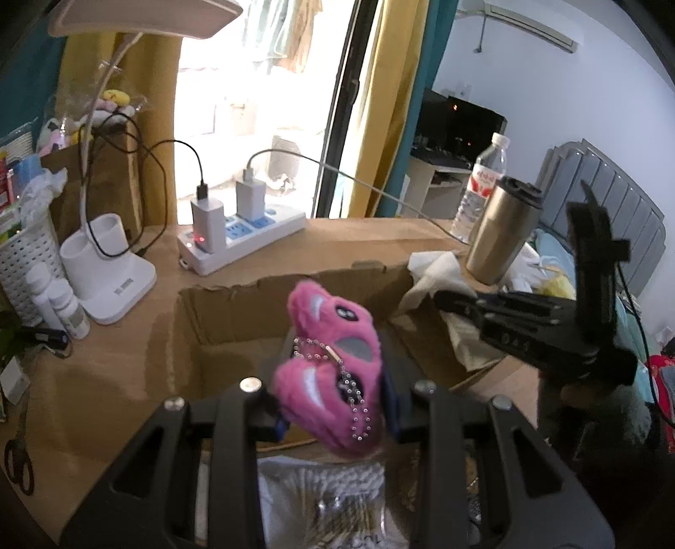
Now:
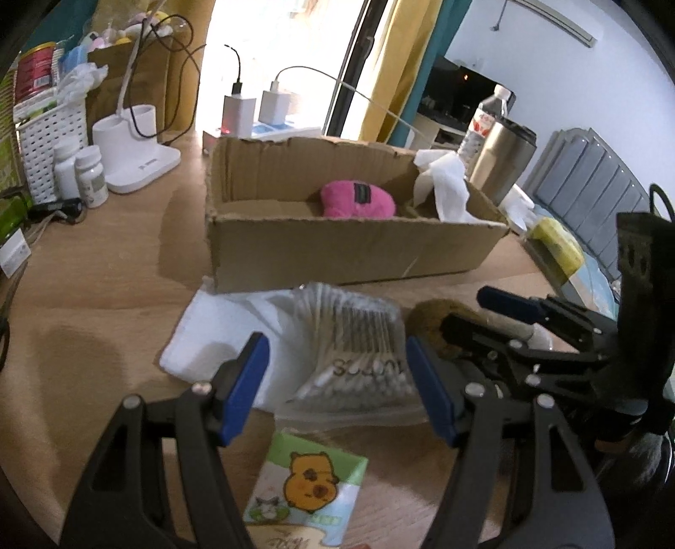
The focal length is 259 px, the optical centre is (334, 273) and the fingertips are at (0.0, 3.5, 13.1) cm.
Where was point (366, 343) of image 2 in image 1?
[346, 525]
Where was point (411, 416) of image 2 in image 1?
out of view
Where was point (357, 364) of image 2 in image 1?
[337, 542]
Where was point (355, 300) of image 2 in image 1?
[336, 485]
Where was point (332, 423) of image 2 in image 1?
out of view
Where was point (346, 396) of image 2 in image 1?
out of view
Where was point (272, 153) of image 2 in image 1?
[242, 298]
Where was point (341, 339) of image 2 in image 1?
[323, 524]
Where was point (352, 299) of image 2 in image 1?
[333, 485]
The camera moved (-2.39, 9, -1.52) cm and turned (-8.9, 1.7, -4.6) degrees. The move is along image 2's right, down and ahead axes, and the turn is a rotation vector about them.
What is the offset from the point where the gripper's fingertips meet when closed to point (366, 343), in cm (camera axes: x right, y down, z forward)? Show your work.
Same point in image 1: (346, 525)
Lens distortion: too large to triangulate
Depth by eye ≈ 12.9 cm
Right of the camera = (x − centre x) × depth / focal length = (366 − 334) × 12.9 / 259 = 1.6 cm
Down from the camera = (y − centre y) × depth / focal length = (343 − 273) × 12.9 / 259 = 3.5 cm
From the fingertips = (right, down, depth) − fingertips = (1.6, 3.5, 12.9) − (0.0, 3.5, 13.1) = (1.6, 0.0, -0.2) cm
If I closed now, would that point be between the fingertips? yes
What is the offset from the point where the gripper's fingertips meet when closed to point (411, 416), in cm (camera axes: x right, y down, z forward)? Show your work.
Same point in image 1: out of view, so can't triangulate
Depth by eye ≈ 12.7 cm
Right of the camera ≈ 4.4 cm
Down from the camera ≈ 8.2 cm
From the fingertips = (right, down, depth) − fingertips = (4.4, 8.2, 12.7) − (0.0, 3.5, 13.1) = (4.4, 4.7, -0.4) cm
If I closed now, would that point be between the fingertips? no
